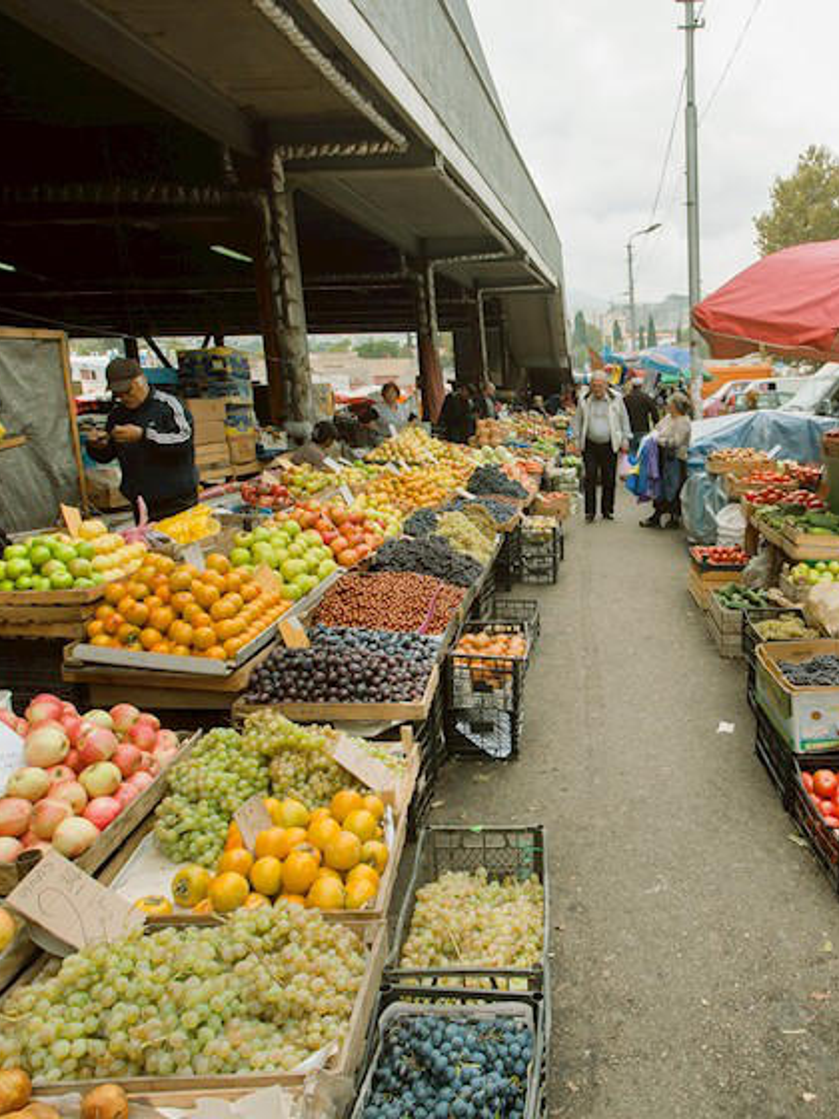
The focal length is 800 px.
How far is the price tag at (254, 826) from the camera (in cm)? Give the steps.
Edge pixels: (267, 801), (239, 838)
True span ≈ 15.8 cm
Span in pixels = √((267 − 239)² + (838 − 801)²) = 46 px
Depth = focal length × true span ÷ span in pixels = 800 × 15.8 ÷ 46 = 274.8 cm
